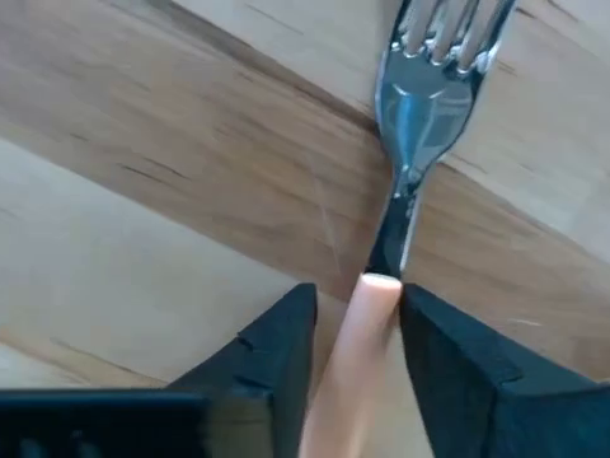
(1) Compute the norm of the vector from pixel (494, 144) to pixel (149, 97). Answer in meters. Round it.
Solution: The distance is about 0.08 m.
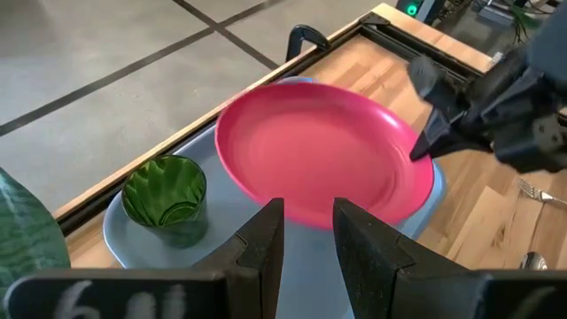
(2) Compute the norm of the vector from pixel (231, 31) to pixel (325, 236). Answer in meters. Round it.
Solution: The distance is about 2.10 m.
